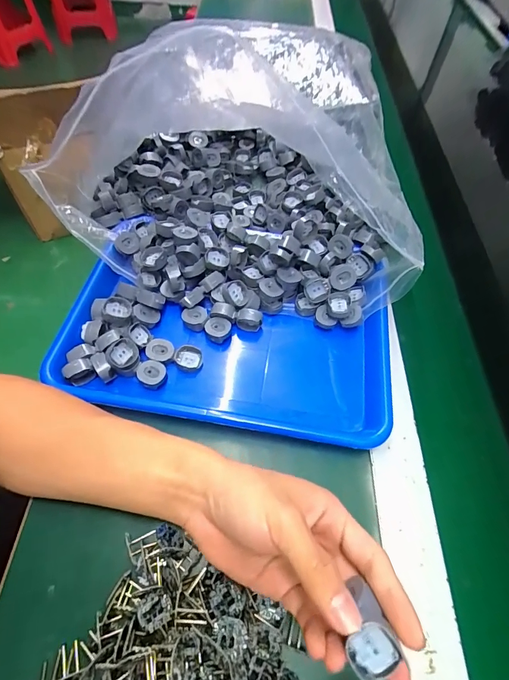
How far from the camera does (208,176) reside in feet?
1.658

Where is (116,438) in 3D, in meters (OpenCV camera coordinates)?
(-0.103, 0.074, 0.268)

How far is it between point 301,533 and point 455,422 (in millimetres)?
268

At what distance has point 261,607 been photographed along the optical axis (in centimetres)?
25.4

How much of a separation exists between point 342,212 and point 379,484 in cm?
31.4

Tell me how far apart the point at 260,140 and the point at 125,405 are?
18.83 inches

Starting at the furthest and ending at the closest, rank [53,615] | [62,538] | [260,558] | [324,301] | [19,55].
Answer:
[19,55], [324,301], [62,538], [53,615], [260,558]

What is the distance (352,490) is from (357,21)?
4.294 ft

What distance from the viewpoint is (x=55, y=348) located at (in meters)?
0.347

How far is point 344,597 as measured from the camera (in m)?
0.184

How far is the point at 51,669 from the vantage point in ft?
0.805

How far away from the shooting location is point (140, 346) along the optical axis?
371mm

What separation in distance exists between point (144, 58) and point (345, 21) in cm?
106.3

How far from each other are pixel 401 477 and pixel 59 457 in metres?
0.286

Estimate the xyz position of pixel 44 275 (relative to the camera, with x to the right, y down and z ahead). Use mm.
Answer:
(-895, -275, 1526)

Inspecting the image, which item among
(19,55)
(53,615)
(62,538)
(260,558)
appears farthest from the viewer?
(19,55)

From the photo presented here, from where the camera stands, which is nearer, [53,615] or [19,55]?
[53,615]

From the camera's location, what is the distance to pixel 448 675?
0.254 meters

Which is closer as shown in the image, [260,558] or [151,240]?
[260,558]

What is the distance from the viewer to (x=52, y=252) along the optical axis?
1.450 meters

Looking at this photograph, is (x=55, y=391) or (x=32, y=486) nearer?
(x=32, y=486)

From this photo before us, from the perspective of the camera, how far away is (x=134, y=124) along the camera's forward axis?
0.395 m

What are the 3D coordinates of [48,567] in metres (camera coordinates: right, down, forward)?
(-0.165, 0.182, 0.287)
